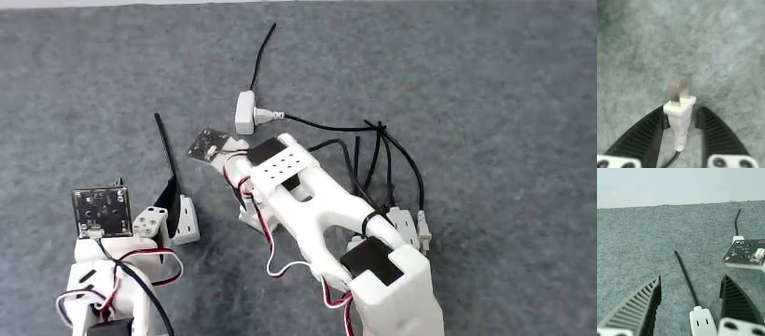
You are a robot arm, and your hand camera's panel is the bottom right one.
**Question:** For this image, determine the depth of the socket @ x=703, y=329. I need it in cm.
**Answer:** 19.2 cm

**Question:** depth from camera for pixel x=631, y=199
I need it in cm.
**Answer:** 44.6 cm

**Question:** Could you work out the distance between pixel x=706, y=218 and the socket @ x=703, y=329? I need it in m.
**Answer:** 0.264 m

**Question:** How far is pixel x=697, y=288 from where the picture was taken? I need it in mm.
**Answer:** 254 mm

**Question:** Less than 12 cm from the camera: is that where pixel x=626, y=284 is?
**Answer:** No

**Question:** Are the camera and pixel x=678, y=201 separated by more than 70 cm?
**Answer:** No

